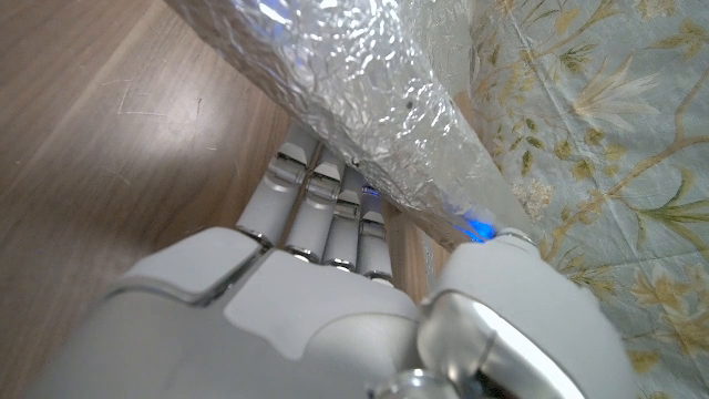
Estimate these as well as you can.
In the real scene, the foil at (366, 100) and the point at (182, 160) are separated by 18.7 cm, point to point.
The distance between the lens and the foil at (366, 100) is 7.9 cm.
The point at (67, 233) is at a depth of 14.5 cm.
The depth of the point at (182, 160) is 19.8 cm.
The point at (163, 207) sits 17.9 cm from the camera.
